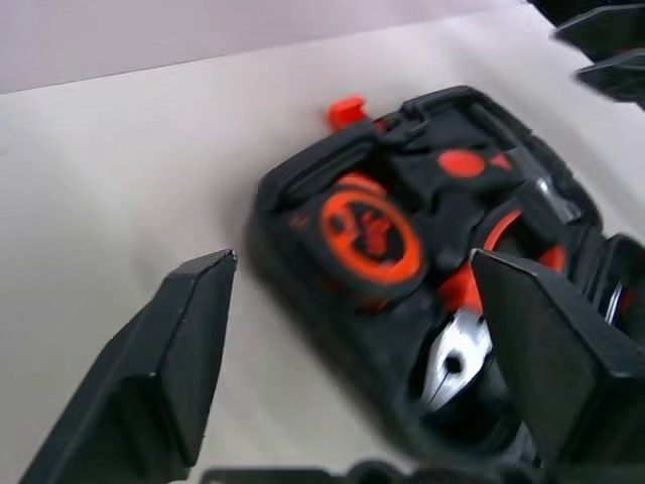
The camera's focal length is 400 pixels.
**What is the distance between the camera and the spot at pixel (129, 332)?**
Maybe 2.6in.

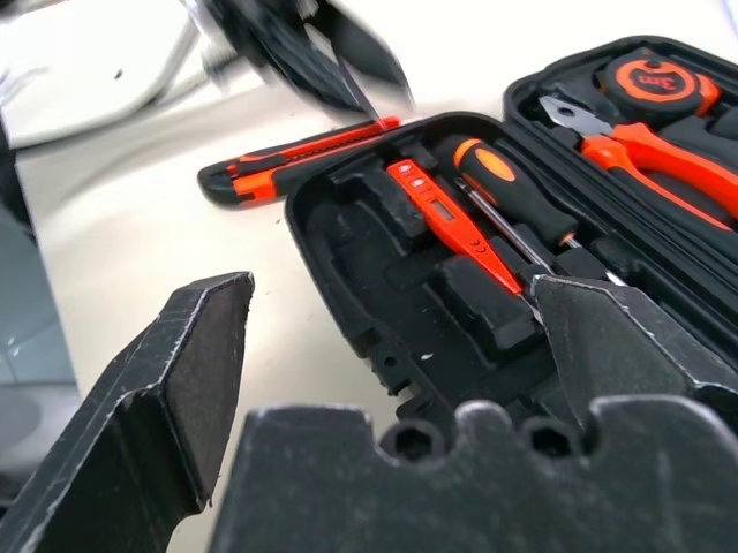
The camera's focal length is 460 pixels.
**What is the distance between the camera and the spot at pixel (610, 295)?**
Maybe 3.0in.

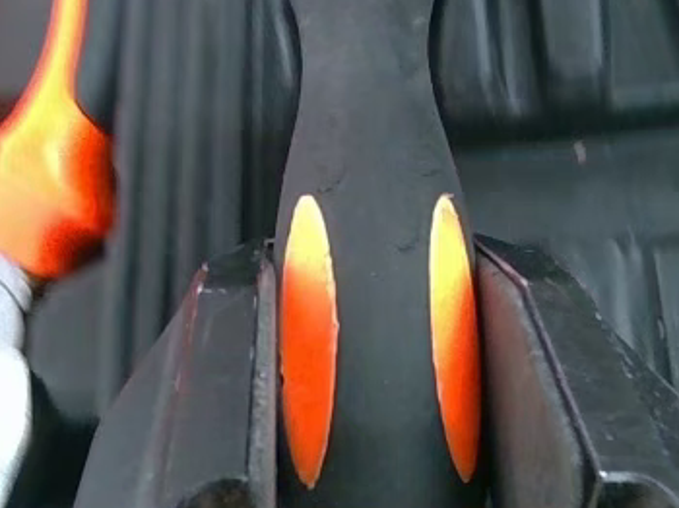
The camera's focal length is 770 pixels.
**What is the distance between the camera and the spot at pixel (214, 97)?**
Maybe 4.4in.

